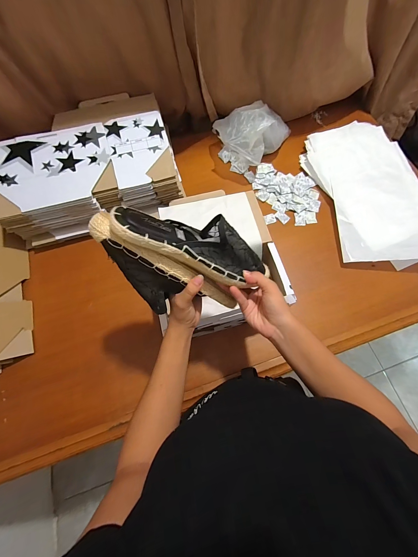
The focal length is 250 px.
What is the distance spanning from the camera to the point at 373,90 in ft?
2.575

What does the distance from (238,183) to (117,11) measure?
1.523ft

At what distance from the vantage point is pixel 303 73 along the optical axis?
0.656 meters

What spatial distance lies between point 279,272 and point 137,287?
305mm

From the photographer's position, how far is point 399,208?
0.665 meters

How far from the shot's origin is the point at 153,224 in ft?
1.065

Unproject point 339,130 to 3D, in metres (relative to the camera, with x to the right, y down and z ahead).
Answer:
(0.408, -0.467, 0.752)

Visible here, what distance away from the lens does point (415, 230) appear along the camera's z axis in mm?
617

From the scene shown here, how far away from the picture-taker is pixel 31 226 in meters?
0.624

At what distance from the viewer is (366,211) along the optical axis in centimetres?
66.7

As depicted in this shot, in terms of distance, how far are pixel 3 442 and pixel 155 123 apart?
79.2 centimetres

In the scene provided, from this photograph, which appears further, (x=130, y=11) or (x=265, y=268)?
(x=130, y=11)

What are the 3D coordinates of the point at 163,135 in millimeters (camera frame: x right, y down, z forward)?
(-113, -359, 612)

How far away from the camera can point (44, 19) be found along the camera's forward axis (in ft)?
1.626

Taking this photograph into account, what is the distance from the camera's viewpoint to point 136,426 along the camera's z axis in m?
0.356

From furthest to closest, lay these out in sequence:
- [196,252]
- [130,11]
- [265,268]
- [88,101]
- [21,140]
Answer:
[88,101]
[21,140]
[130,11]
[265,268]
[196,252]

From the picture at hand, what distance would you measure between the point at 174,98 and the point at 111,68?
17.7 centimetres

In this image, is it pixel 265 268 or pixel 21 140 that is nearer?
pixel 265 268

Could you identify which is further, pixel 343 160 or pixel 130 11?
pixel 343 160

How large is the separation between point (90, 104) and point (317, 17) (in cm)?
62.1

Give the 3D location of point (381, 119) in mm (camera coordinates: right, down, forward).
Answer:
(657, -608, 907)

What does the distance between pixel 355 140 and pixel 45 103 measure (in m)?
0.909

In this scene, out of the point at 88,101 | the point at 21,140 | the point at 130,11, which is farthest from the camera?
the point at 88,101
